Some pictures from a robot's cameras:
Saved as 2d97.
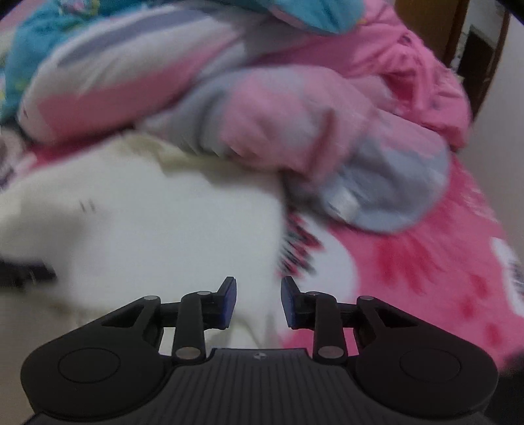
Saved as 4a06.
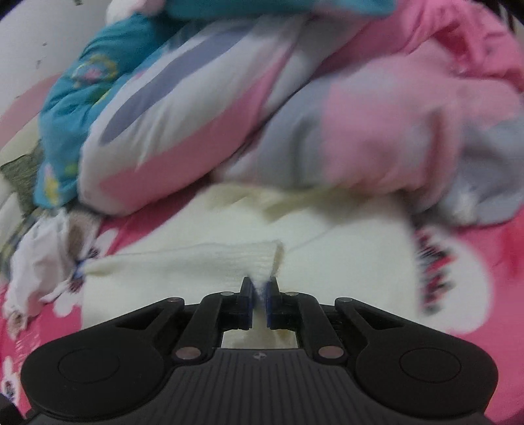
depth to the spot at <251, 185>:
318 mm
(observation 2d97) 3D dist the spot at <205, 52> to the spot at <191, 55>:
17 mm
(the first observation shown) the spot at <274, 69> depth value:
237 mm
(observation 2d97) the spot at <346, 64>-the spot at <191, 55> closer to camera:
The spot at <191, 55>
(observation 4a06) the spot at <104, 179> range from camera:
315 mm
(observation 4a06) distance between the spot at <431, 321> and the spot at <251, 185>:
266 mm
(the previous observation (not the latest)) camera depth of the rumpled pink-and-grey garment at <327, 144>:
245 mm
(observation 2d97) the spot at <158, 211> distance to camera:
270 mm
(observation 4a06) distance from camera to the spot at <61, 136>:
333 mm
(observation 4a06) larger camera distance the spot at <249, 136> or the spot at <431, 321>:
The spot at <249, 136>
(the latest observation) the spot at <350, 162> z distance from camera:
206 mm
